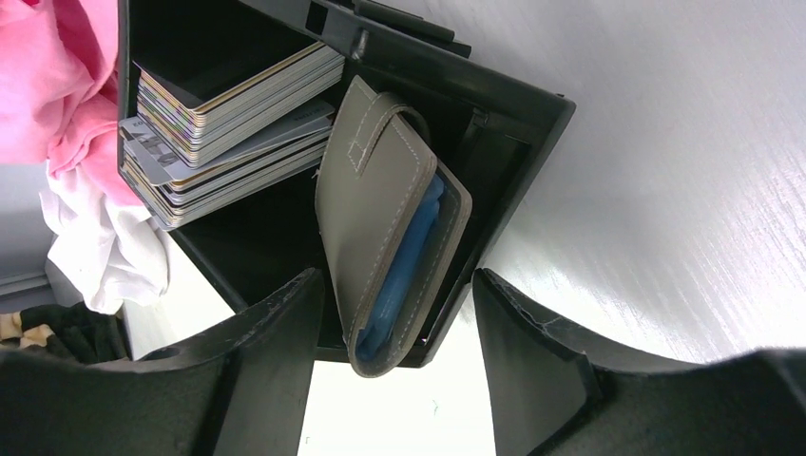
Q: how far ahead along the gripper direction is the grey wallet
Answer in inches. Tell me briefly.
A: Close to 0.9 inches.
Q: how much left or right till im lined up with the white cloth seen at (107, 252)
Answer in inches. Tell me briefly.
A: Looks like 9.3 inches left.
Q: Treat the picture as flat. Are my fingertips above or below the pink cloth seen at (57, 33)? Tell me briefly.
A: The fingertips appear below the pink cloth seen at (57, 33) in the picture.
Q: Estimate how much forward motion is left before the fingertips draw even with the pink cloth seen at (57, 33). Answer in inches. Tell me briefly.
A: Roughly 5.6 inches.
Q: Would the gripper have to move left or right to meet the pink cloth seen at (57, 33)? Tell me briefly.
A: Left, judging by the image.
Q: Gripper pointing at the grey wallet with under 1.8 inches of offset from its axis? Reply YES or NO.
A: YES
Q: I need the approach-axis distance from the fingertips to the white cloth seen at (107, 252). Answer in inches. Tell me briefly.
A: 4.4 inches more.
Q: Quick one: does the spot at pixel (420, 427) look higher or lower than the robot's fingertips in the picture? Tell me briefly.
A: The spot at pixel (420, 427) is lower in the picture.
